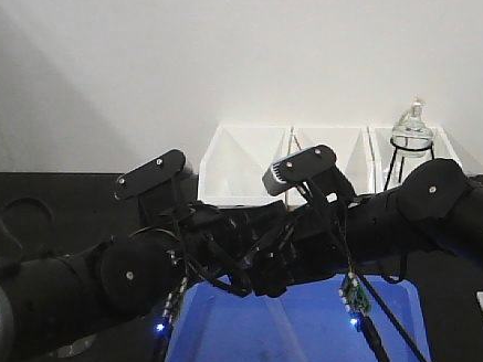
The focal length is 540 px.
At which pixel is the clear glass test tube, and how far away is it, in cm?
(79, 263), 34.7 cm
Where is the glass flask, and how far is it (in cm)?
(413, 134), 101.4 cm
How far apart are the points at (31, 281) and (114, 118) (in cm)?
89.4
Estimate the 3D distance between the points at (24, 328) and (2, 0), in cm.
96.4
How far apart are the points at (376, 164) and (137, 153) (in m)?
0.53
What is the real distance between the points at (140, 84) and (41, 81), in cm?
20.4
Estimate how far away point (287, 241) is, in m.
0.51
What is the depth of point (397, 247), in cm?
44.6
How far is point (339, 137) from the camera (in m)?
1.14
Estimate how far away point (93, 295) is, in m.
0.34
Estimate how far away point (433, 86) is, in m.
1.10
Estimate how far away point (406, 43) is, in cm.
106.9
